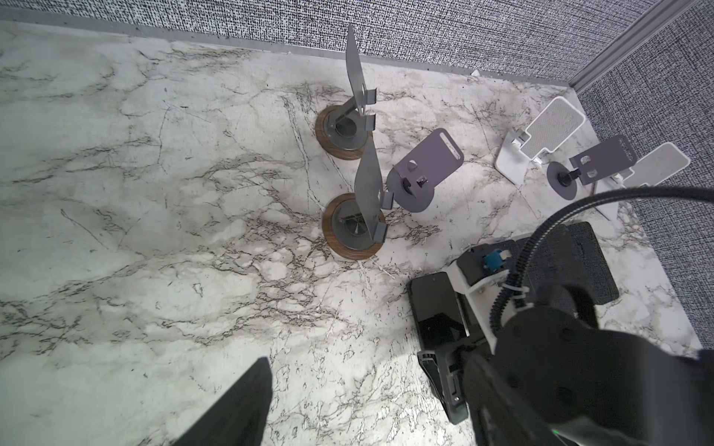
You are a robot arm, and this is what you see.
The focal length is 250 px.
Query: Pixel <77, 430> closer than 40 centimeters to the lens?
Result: Yes.
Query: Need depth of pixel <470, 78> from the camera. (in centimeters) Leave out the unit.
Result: 55.2
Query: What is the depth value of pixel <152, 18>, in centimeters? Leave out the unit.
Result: 37.0
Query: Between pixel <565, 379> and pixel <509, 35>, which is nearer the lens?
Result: pixel <565, 379>
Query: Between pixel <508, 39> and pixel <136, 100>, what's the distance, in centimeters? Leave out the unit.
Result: 69.3
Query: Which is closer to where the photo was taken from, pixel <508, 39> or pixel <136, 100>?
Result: pixel <136, 100>
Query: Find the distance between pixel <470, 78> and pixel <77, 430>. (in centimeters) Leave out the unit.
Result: 75.7
